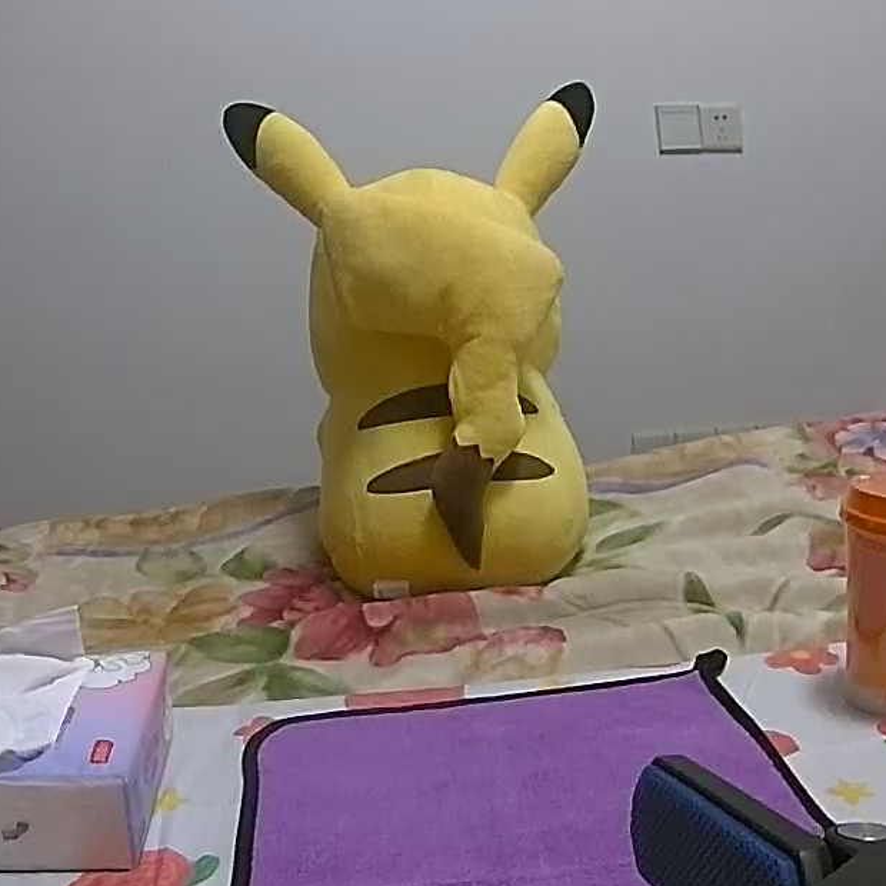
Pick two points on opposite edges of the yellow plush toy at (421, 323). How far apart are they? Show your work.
Physical span ≈ 35.4 cm
Edge pixels: (412, 171), (439, 589)
Apparent span = √((439 - 412)² + (589 - 171)²) = 419 px
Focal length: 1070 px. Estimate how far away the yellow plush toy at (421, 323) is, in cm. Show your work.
Distance from the camera = focal length × physical span / apparent span = 1070 × 35.4 / 419 = 90.4 cm
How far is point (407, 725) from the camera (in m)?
0.64
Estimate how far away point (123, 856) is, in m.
0.51
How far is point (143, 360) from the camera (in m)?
1.88
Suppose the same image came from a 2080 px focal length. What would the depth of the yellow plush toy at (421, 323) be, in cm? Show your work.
Distance from the camera = focal length × physical span / apparent span = 2080 × 35.4 / 419 = 175.7 cm
